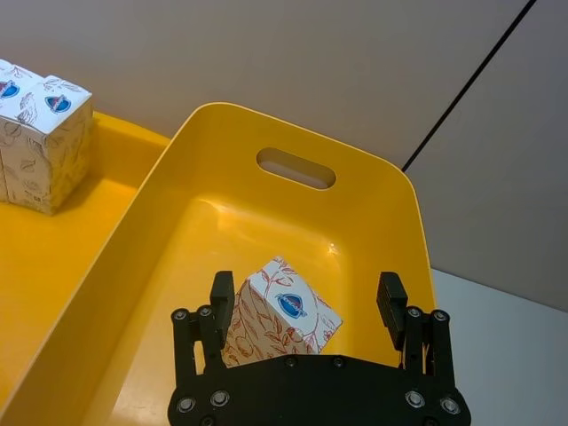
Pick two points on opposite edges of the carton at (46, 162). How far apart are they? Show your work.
True size ≈ 11.1 cm
Edges: (46, 77), (46, 212)
Size in pixels = 212 − 77 = 135 px
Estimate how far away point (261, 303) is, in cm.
21.3
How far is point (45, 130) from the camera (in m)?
0.239
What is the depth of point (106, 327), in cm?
22.4
